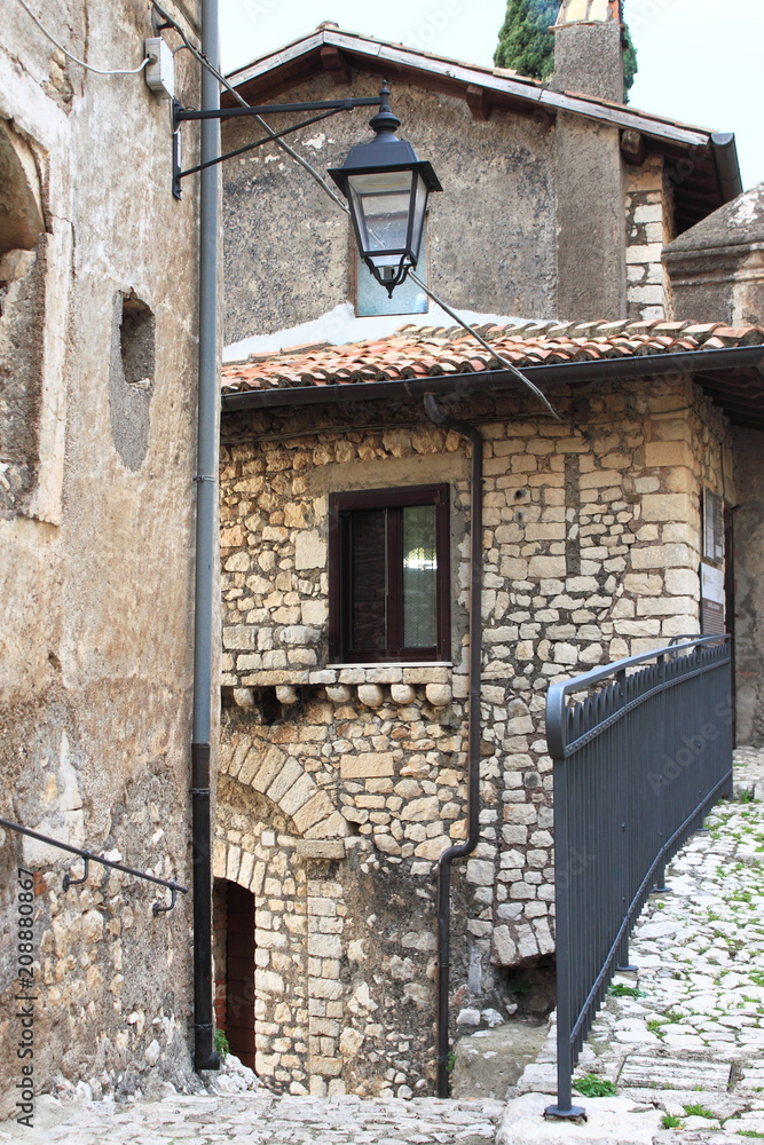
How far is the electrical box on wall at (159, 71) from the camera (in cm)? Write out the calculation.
Endpoints: (158, 37), (161, 98)
Physical size: about 25.3 cm
Apparent size = sqrt((161 - 158)^2 + (98 - 37)^2) = 61 px
Focal length: about 1180 px
Distance from the camera = focal length * physical size / apparent size = 1180 * 25.3 / 61 = 489.4 cm
